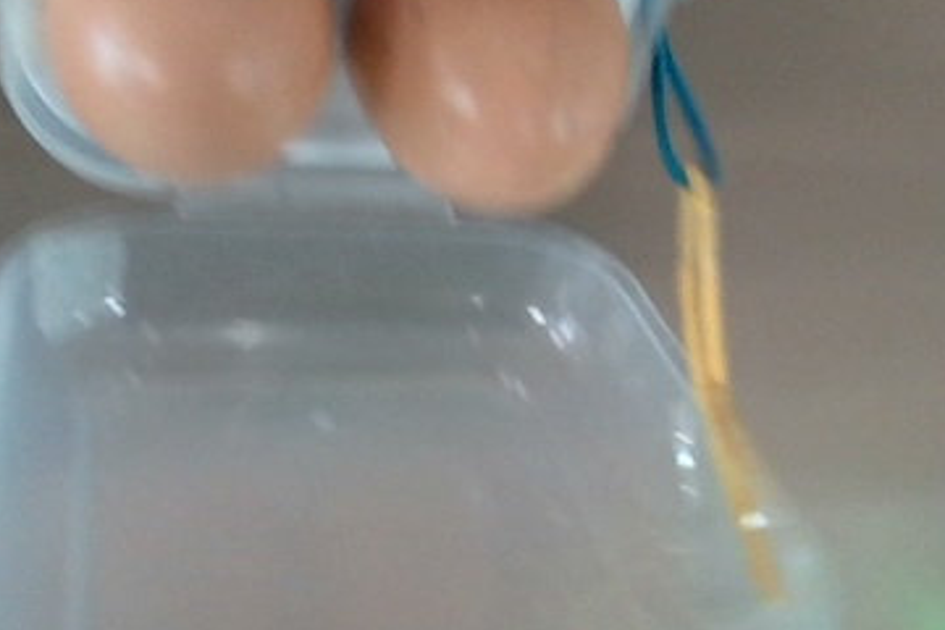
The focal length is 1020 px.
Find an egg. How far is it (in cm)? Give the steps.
Position in the image: (190, 32)
Edges: (43, 27), (334, 27)
Span in pixels = 334 - 43 = 291 px
Physical span ≈ 4.0 cm
Distance from the camera = focal length · physical span / span in pixels = 1020 · 4.0 / 291 = 14.0 cm
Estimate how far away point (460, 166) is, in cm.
15.2
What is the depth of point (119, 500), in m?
0.229
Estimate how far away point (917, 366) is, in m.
0.306
